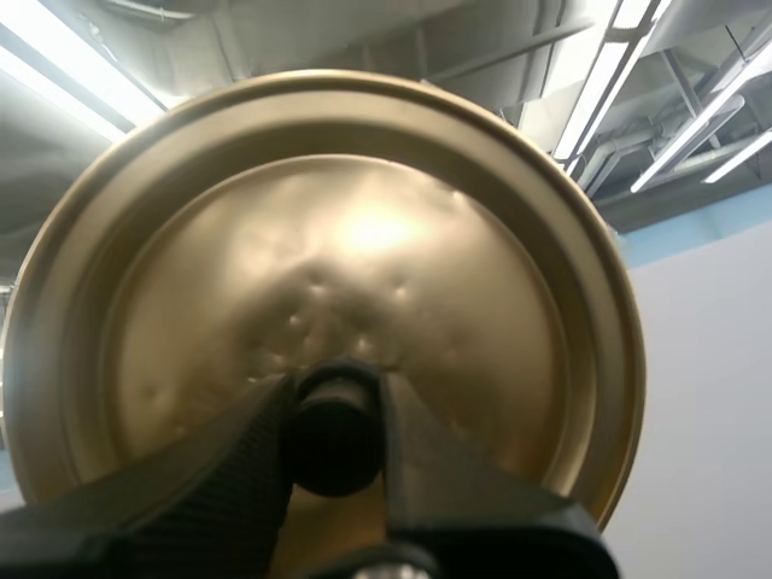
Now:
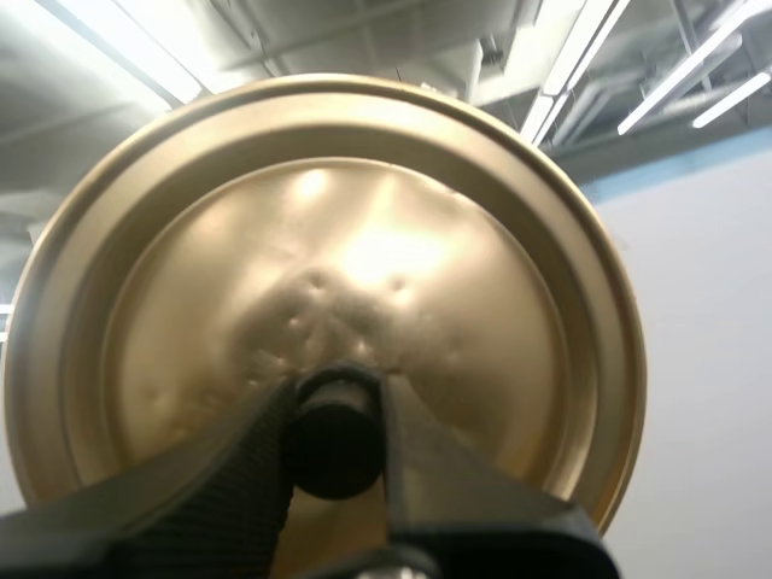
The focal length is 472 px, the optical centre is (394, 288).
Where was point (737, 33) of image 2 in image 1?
[738, 94]
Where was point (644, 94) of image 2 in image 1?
[654, 155]
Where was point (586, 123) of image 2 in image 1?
[599, 184]
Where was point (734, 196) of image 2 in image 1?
[751, 263]
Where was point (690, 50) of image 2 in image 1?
[694, 112]
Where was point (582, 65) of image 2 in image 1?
[590, 130]
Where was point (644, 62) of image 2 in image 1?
[651, 125]
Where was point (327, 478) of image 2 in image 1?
moved
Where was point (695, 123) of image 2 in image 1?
[707, 179]
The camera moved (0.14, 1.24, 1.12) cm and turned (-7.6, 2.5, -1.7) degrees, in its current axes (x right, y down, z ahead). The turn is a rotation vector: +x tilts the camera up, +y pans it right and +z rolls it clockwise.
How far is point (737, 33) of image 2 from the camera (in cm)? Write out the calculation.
Same point in image 1: (738, 94)
Lens distortion: small
Without the rotation = (738, 94) rotated by (7.6, -2.5, 1.7) degrees = (735, 34)
Disparity in x = 735 - 737 = -2 px, too small to triangulate
Depth: about 284.4 cm
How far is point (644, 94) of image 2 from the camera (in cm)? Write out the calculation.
Same point in image 1: (654, 155)
Lens distortion: small
Without the rotation = (654, 155) rotated by (7.6, -2.5, 1.7) degrees = (644, 96)
Disparity in y = 96 - 94 = 2 px, too small to triangulate
Depth: about 330.7 cm
